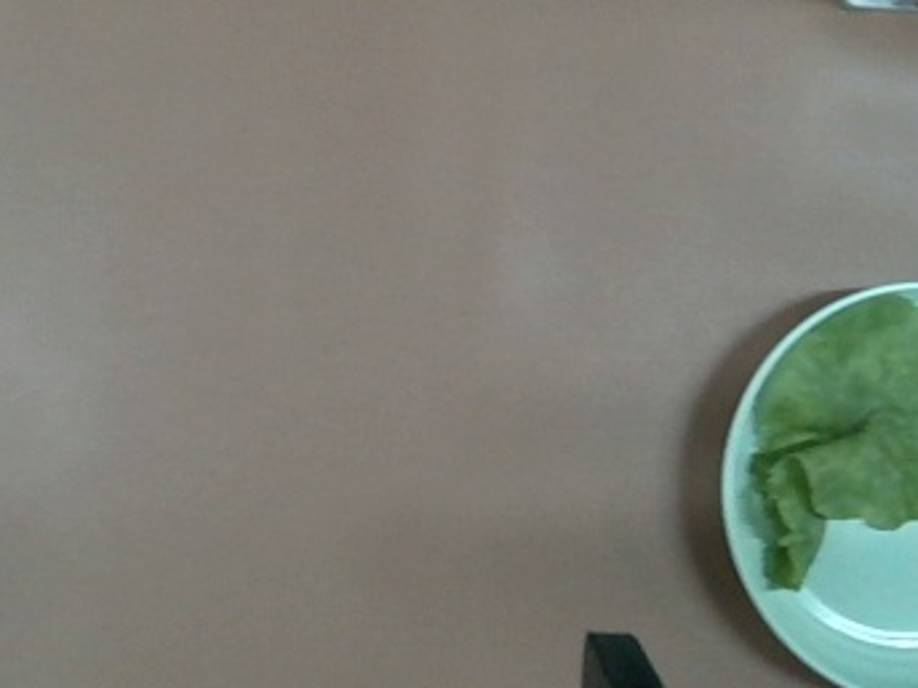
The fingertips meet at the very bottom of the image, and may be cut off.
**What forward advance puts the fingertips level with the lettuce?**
approximately 0.328 m

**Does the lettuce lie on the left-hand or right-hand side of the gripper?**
right

